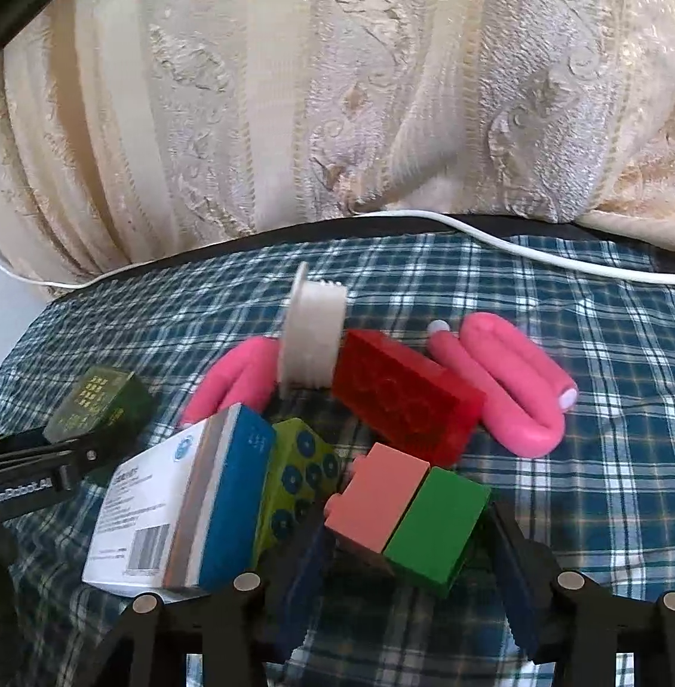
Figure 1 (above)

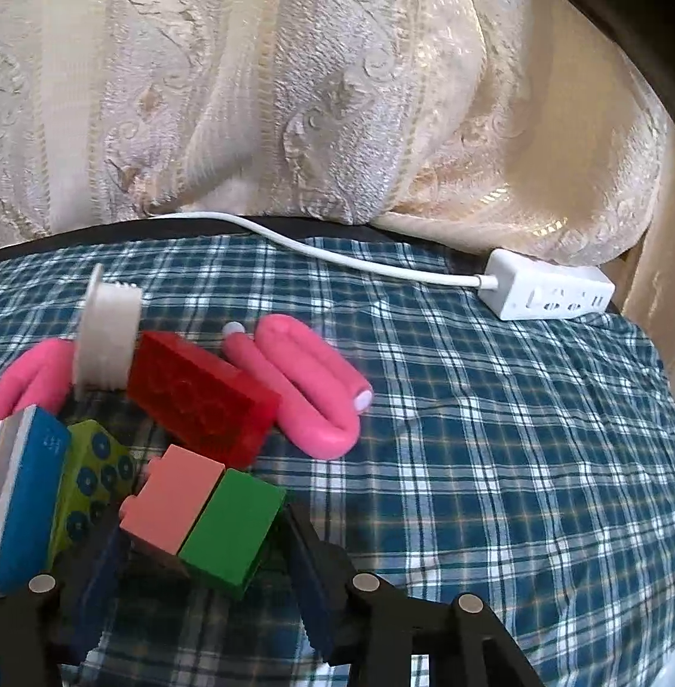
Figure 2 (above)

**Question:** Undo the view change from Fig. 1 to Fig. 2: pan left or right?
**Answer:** left

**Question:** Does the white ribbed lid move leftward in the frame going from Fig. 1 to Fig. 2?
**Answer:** yes

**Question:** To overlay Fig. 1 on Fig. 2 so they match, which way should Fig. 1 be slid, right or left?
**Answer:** left

